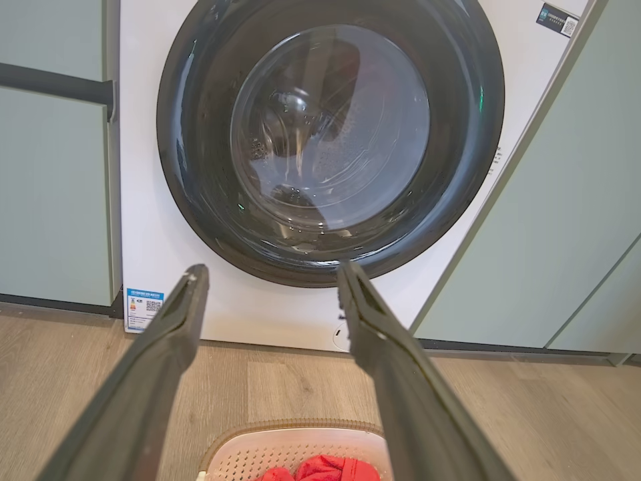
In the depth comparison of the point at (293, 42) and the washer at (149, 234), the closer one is the point at (293, 42).
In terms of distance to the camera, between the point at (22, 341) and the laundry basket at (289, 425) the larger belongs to the point at (22, 341).
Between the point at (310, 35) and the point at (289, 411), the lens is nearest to the point at (310, 35).
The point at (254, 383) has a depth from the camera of 661 mm.
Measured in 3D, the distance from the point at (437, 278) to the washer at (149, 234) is 551 mm.
